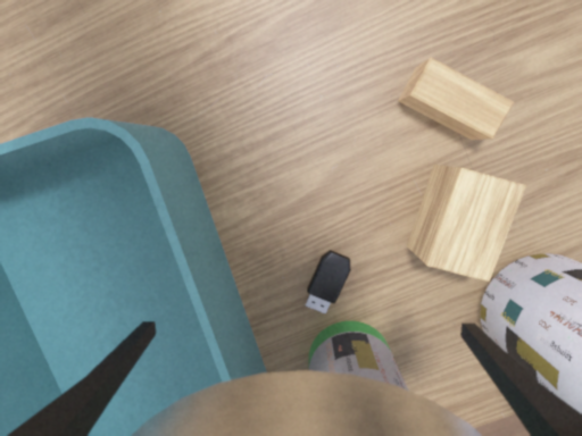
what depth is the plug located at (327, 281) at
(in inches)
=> It's 9.2 in away.
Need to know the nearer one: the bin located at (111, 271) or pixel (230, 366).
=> Pixel (230, 366).
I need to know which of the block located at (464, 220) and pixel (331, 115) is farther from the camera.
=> That's pixel (331, 115).
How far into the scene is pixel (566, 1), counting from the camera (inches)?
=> Around 8.3 in.
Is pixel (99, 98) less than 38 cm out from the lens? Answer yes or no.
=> Yes.
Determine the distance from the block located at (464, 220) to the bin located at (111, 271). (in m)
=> It's about 0.214 m.
